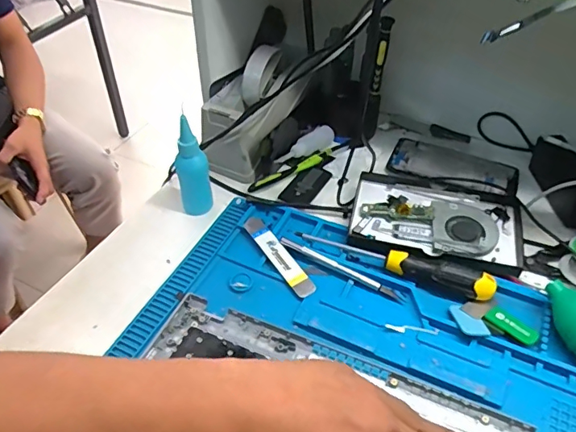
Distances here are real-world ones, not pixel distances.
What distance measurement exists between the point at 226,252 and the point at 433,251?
21.6 cm

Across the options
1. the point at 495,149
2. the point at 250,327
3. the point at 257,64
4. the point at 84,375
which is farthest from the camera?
the point at 495,149

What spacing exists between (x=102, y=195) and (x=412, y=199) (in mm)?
717

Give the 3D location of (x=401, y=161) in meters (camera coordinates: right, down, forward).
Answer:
(0.145, -0.070, 0.620)

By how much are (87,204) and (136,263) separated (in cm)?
60.9

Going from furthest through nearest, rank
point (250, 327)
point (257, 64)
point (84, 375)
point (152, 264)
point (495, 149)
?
point (495, 149) → point (257, 64) → point (152, 264) → point (250, 327) → point (84, 375)

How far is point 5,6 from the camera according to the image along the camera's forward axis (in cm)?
96.3

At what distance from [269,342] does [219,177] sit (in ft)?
0.73

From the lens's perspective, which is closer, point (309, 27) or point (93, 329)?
point (93, 329)

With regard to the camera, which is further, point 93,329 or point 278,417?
point 93,329

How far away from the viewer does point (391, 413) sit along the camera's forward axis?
1.036ft

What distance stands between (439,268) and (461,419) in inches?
5.47

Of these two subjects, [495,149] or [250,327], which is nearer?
[250,327]

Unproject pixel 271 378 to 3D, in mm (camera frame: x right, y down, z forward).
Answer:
(-10, 103, 308)

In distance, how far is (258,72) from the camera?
0.59 meters

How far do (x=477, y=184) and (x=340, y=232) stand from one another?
0.19 m

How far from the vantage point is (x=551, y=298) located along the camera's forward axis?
448 mm

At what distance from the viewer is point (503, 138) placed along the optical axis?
2.130 ft

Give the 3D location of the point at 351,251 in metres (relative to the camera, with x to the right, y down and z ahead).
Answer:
(0.067, 0.037, 0.511)

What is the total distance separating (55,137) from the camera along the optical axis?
97.8 cm

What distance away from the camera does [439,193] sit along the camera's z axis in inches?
21.64

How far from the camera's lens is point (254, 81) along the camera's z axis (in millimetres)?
592

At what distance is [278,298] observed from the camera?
47.3 cm
